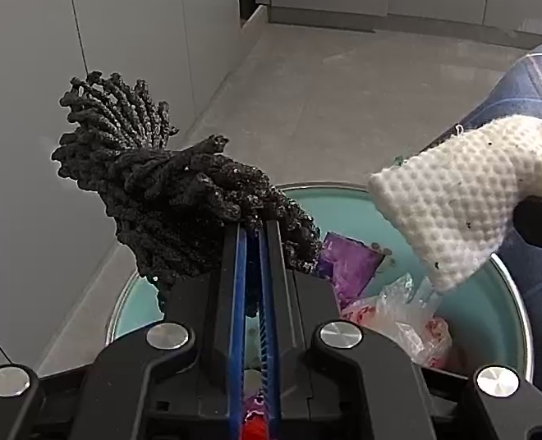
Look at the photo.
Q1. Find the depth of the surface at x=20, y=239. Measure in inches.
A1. 27.3

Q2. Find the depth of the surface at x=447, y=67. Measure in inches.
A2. 64.8

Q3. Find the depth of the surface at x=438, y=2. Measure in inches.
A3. 66.4

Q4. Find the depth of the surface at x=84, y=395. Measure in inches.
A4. 2.7

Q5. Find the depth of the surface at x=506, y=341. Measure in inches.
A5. 9.8

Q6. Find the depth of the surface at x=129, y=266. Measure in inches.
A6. 39.7

